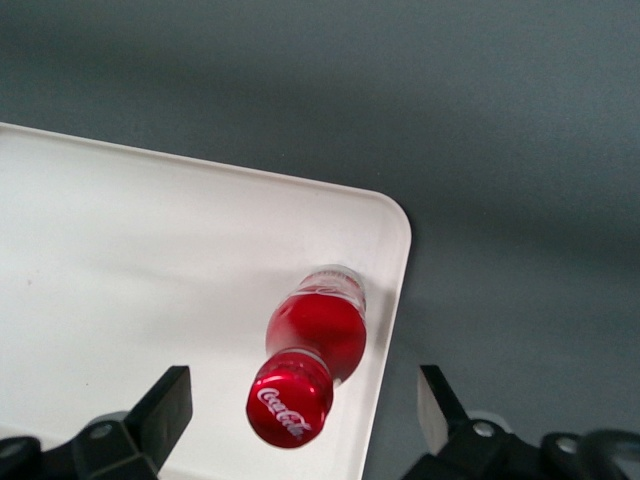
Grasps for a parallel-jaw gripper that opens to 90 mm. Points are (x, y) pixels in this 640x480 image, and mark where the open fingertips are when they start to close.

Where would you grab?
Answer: [[241, 353], [358, 396]]

